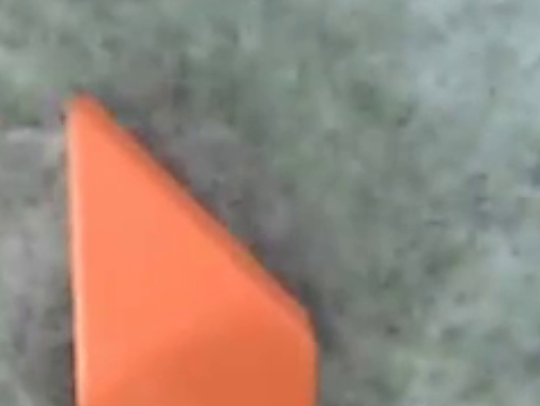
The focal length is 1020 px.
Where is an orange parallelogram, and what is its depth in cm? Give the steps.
Position in the image: (191, 348)
Edge pixels: (78, 399), (314, 390)
Span in the image = √((314 - 78)² + (399 - 390)²) = 236 px
Real span ≈ 2.7 cm
Distance from the camera = focal length × real span / span in the image = 1020 × 2.7 / 236 = 11.7 cm
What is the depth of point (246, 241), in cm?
11.3
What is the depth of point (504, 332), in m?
0.118
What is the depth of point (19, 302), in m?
0.116
